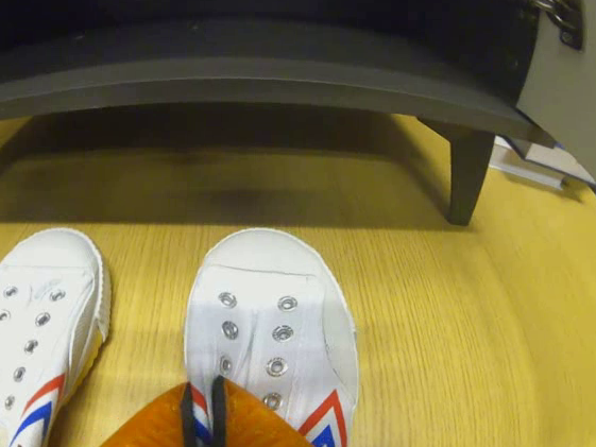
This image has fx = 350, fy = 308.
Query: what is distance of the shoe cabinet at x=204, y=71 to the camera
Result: 14.3 centimetres.
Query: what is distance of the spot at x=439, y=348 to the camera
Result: 18.3 centimetres.
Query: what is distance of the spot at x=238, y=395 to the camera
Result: 11.4 centimetres.
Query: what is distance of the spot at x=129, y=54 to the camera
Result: 16.8 centimetres.
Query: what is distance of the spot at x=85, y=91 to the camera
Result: 12.6 centimetres.
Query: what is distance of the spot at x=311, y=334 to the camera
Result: 14.5 centimetres.
